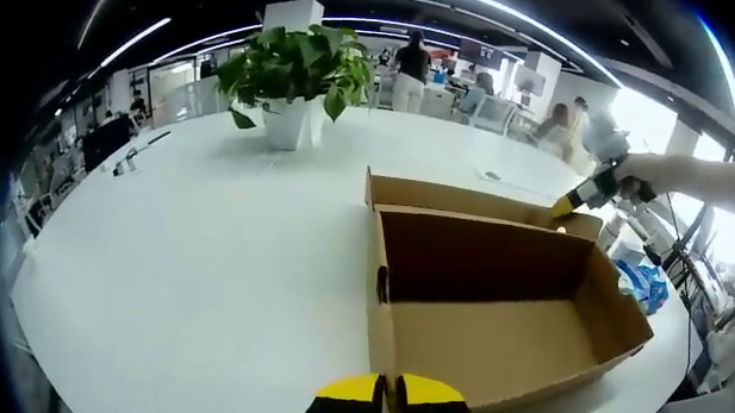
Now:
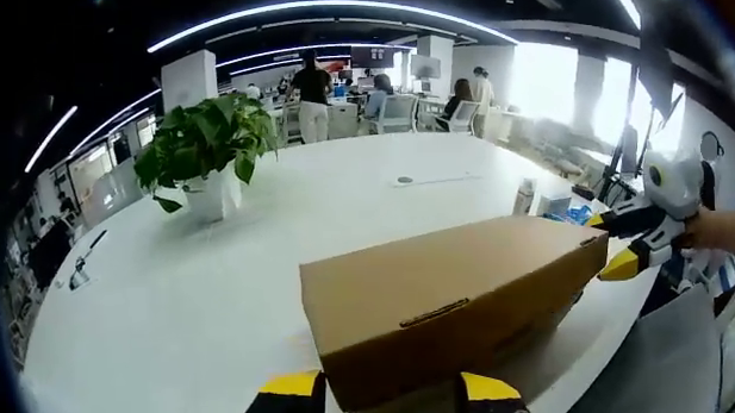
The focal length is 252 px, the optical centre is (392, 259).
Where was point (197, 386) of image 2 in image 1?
[199, 305]
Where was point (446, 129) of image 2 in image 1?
[535, 146]
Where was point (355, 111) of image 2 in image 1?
[451, 101]
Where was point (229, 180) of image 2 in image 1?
[313, 113]
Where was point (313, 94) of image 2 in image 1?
[413, 70]
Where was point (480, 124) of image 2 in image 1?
[568, 155]
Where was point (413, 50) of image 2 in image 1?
[521, 61]
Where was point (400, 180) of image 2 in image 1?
[488, 174]
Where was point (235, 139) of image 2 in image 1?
[331, 77]
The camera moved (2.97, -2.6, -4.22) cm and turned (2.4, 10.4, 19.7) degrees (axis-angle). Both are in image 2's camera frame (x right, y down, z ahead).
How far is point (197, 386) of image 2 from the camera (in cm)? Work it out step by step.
Match in image 1: (199, 305)
Lens distortion: too large to triangulate
Depth: about 20.5 cm
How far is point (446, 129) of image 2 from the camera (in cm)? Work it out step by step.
Match in image 1: (535, 146)
Lens distortion: too large to triangulate
Depth: about 278.3 cm
